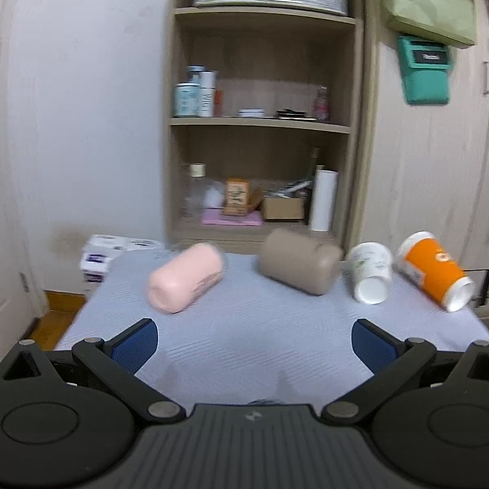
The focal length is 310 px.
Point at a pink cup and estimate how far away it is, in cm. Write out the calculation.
Position in the image: (185, 277)
Edges: (172, 258), (198, 297)
Size in pixels = sqrt((198 - 172)^2 + (297 - 258)^2) = 47 px
True size ≈ 6.0 cm
Depth = focal length * true size / size in pixels = 310 * 6.0 / 47 = 39.6 cm
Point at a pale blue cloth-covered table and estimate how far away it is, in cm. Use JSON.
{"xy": [255, 336], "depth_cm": 34.9}
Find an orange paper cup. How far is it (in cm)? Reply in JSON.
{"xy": [432, 270], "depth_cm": 42.1}
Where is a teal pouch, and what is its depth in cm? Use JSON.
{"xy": [426, 69], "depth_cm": 52.9}
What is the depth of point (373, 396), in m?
0.06
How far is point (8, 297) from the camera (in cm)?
106.5
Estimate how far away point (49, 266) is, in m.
1.26
